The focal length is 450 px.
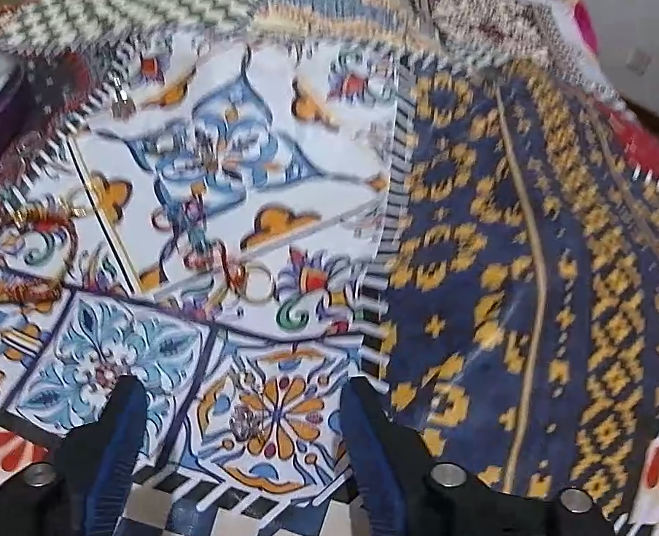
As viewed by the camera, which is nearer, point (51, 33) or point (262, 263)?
point (262, 263)

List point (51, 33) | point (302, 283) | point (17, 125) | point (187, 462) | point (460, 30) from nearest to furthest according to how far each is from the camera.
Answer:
point (187, 462), point (302, 283), point (17, 125), point (51, 33), point (460, 30)

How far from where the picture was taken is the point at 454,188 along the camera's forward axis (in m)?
0.214

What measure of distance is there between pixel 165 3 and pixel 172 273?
252 mm

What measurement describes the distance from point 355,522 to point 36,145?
267mm

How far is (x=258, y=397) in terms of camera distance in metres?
0.161

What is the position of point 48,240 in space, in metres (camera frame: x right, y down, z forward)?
(-0.138, -0.015, 0.192)

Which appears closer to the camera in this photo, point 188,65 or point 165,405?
point 165,405

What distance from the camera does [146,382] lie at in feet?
0.525

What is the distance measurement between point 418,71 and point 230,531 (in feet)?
0.903

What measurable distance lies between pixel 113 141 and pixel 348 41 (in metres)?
0.166

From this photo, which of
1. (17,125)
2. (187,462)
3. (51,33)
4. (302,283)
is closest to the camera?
(187,462)

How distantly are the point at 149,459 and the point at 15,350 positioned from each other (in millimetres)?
78

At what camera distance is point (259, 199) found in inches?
8.79

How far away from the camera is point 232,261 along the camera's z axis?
0.199 metres

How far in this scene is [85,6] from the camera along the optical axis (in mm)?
318

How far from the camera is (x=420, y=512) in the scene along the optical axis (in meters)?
0.073

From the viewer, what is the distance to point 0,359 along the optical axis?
147mm

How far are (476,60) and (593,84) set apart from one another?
0.223 metres

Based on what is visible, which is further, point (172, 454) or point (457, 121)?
point (457, 121)

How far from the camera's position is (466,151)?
0.226 meters

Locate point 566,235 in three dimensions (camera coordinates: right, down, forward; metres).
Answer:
(0.092, -0.013, 0.156)

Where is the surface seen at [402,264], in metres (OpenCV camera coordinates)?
(0.029, -0.002, 0.179)
